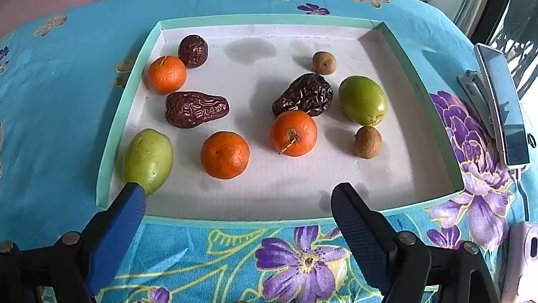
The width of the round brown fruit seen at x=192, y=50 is 3 cm.
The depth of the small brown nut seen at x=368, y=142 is 18 cm.
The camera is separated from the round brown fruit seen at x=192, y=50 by 25 cm.
